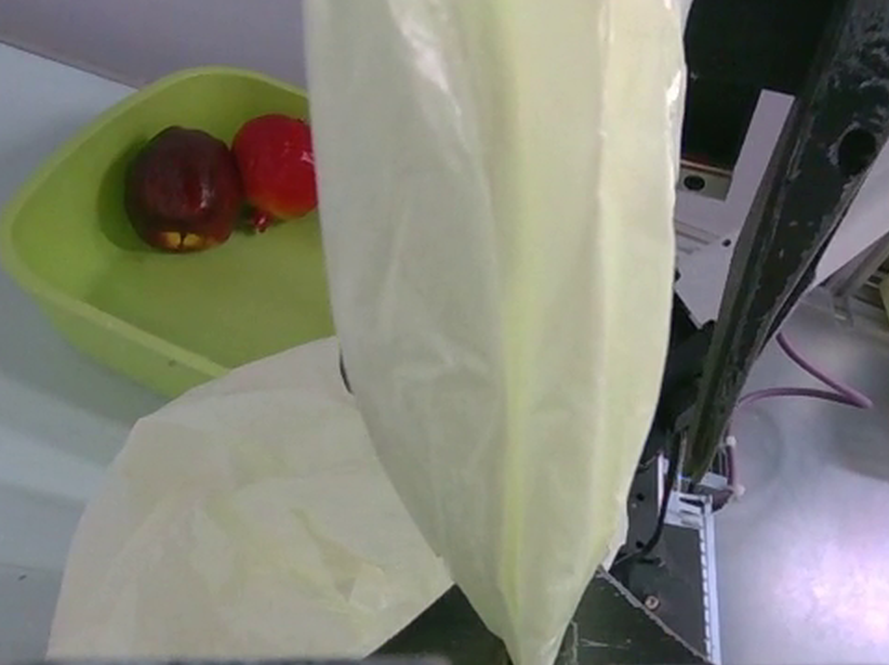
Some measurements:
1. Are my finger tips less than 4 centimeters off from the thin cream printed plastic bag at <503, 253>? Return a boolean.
false
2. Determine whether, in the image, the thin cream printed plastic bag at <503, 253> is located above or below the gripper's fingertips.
above
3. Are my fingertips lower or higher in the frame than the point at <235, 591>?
higher
